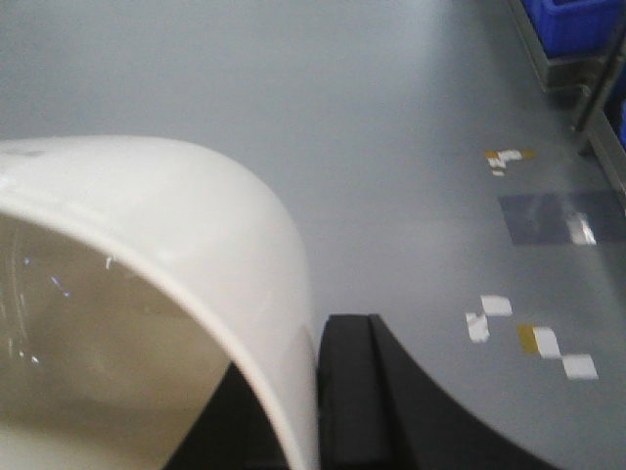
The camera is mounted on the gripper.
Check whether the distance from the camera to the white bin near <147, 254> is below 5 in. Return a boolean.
True
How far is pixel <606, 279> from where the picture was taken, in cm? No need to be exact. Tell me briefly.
The distance from the camera to pixel <606, 279> is 119 cm.
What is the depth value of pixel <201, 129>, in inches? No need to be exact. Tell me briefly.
Looking through the camera, pixel <201, 129> is about 67 in away.
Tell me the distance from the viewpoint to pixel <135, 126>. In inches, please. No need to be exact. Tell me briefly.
The estimated depth of pixel <135, 126> from the camera is 68 in.
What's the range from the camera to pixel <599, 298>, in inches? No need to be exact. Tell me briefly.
From where the picture was taken, pixel <599, 298> is about 46 in away.
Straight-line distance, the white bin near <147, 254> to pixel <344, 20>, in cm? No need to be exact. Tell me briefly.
A string stretched from the white bin near <147, 254> to pixel <344, 20> would measure 211 cm.
